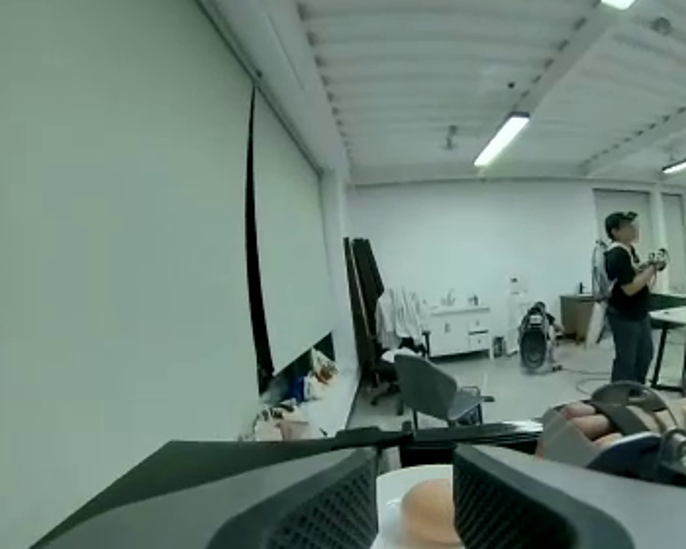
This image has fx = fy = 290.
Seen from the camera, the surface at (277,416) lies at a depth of 1.5 m.
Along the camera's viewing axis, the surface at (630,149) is 2.7 m out.
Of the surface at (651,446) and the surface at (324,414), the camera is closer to the surface at (651,446).
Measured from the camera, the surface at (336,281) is 3.5 m away.
